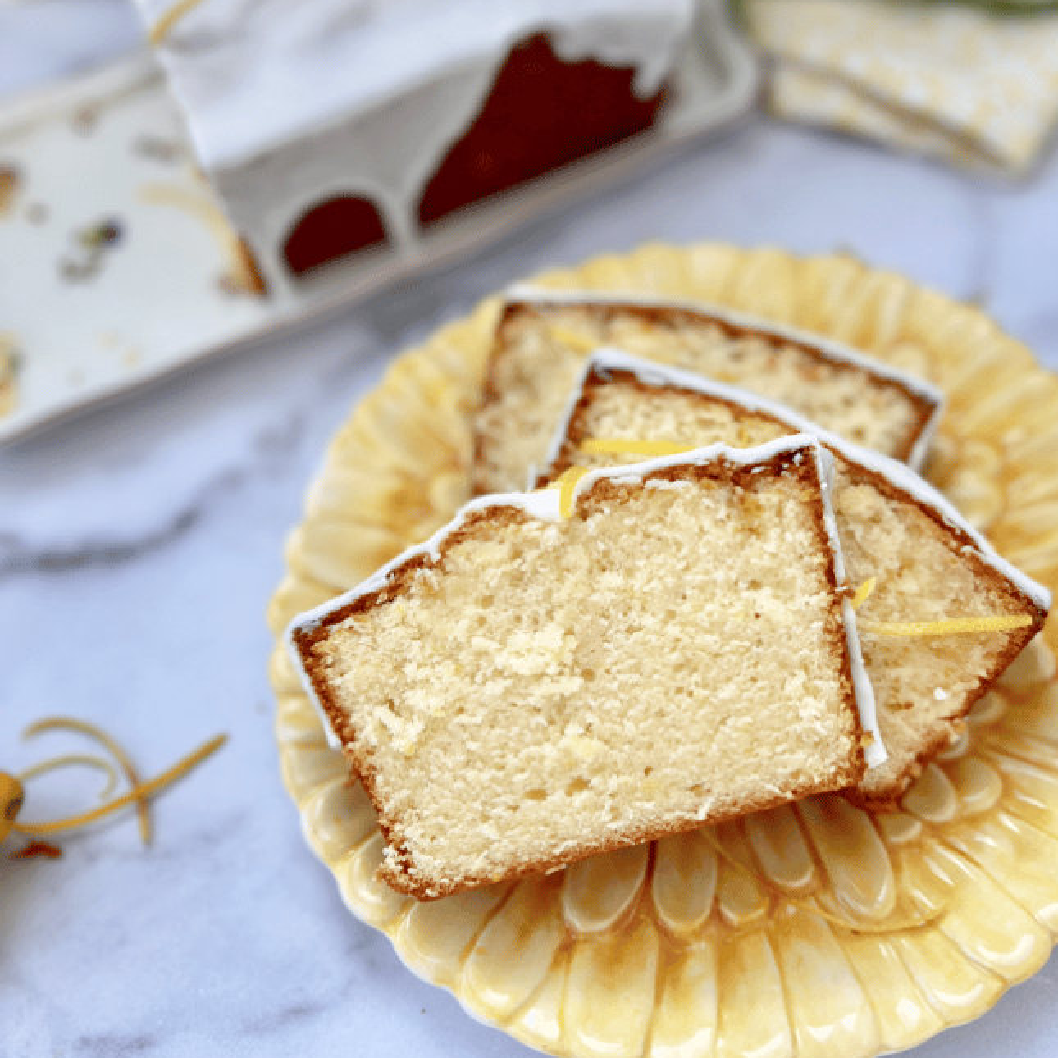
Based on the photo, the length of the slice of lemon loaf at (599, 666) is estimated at 10.8 centimetres.
